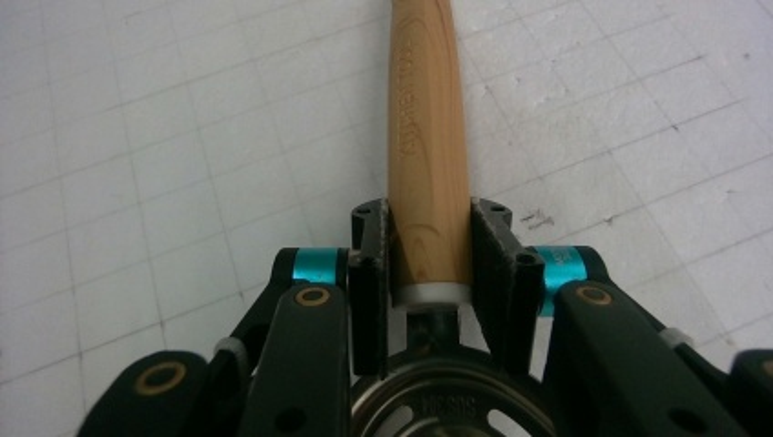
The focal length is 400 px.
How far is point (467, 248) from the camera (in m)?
0.08
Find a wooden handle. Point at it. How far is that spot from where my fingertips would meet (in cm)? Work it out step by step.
Where the fingertips would meet: at (418, 240), depth ≈ 11.2 cm
Wooden handle: at (427, 195), depth ≈ 8.6 cm
Forward = object depth − fingertip depth = 8.6 − 11.2 = -2.6 cm
Right of the fingertips ≈ 0.0 cm
Down from the fingertips ≈ -1.1 cm
Distance = √(forward² + right² + down²) = √((-2.6)² + 0.0² + (-1.1)²) = 2.8 cm
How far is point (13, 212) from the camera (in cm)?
12.6
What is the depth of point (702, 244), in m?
0.11
